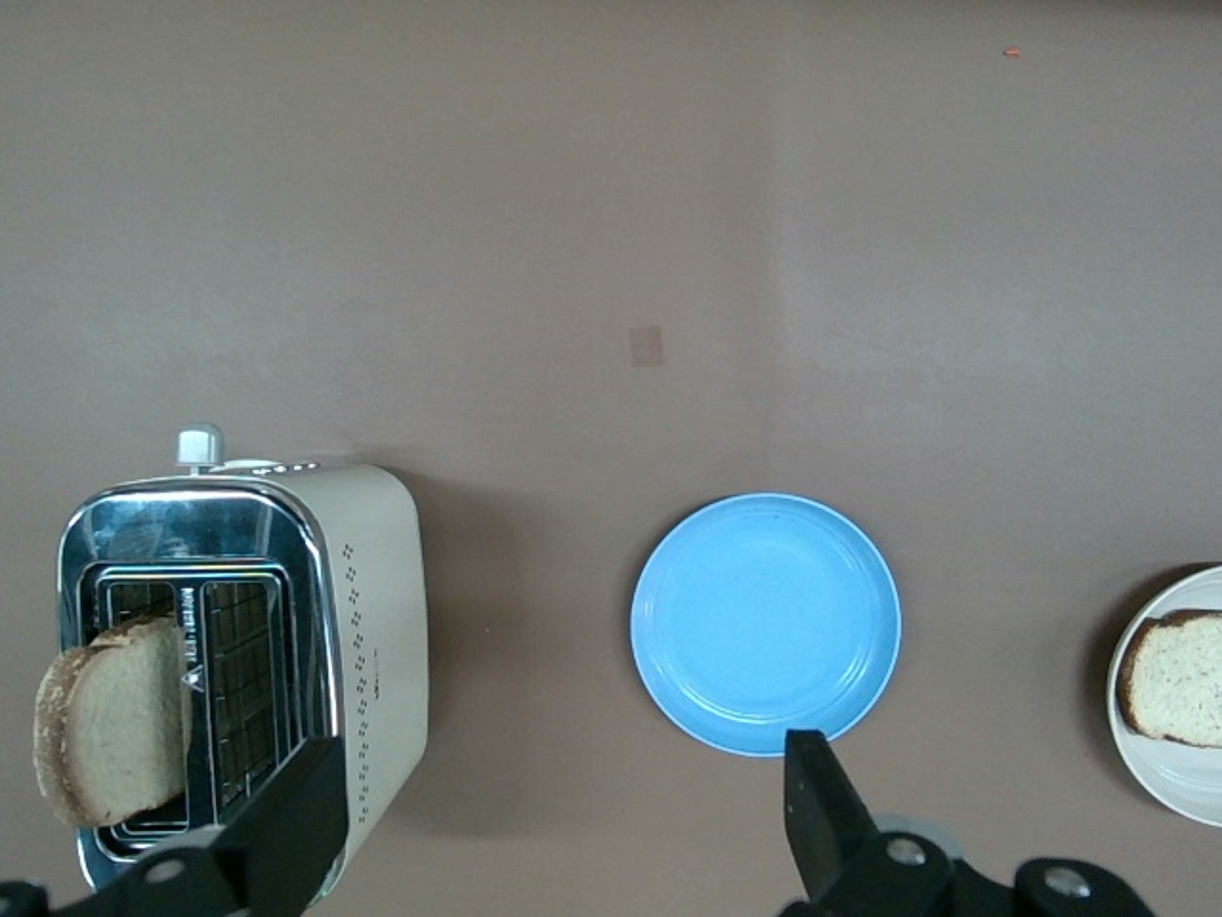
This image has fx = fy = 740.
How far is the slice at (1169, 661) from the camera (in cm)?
55.2
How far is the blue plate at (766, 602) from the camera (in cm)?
54.8
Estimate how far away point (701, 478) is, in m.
0.57
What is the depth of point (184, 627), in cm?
39.9
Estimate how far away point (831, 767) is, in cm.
13.1
